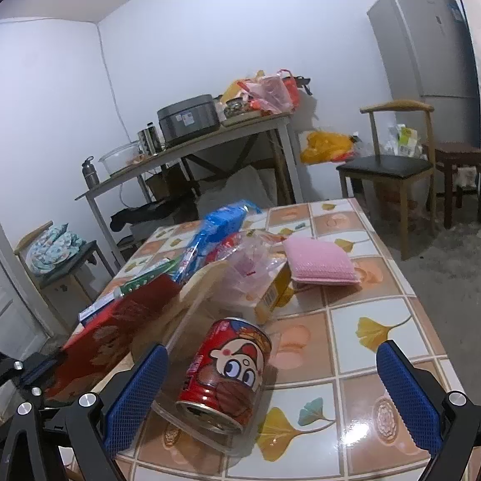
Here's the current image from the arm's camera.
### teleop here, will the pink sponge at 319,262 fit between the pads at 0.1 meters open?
yes

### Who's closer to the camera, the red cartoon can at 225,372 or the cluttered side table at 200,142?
the red cartoon can

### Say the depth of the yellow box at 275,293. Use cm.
31.8 centimeters

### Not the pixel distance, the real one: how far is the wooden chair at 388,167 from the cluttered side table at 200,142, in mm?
810 millimeters

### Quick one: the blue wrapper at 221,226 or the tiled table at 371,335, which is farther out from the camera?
the blue wrapper

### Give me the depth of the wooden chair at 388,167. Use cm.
98.9 centimeters

